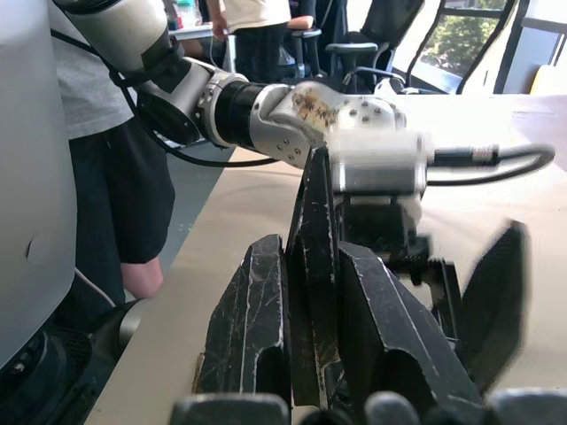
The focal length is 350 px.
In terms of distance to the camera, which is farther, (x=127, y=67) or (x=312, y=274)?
(x=127, y=67)

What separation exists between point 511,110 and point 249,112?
52.1cm

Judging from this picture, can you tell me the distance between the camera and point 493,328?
11.2cm

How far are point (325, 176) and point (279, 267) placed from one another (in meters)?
0.025

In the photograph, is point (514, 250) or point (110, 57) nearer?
point (514, 250)

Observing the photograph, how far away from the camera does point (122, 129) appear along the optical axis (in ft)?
2.210

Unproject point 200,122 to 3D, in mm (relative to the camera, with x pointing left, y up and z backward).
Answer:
(78, 77, -310)

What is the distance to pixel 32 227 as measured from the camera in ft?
0.620

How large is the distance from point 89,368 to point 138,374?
0.455 ft

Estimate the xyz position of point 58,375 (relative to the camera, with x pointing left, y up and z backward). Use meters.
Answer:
(0.190, -0.139, -0.283)

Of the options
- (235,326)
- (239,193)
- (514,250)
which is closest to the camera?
(235,326)

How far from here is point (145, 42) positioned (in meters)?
0.271

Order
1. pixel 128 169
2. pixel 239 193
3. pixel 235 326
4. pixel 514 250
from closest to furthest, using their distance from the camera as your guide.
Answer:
pixel 235 326, pixel 514 250, pixel 239 193, pixel 128 169

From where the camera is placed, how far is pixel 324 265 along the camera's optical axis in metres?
0.075

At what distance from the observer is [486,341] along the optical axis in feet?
0.376

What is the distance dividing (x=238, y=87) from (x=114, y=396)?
0.784 ft

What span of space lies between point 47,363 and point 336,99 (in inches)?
12.18

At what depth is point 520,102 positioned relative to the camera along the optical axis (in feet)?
2.056

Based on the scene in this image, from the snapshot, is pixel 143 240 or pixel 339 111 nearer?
pixel 339 111

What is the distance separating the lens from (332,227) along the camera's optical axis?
7.9cm

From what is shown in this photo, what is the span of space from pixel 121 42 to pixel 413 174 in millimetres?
245

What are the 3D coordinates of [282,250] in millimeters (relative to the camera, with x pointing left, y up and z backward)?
(1, -10, -84)

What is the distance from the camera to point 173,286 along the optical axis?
26.6 centimetres
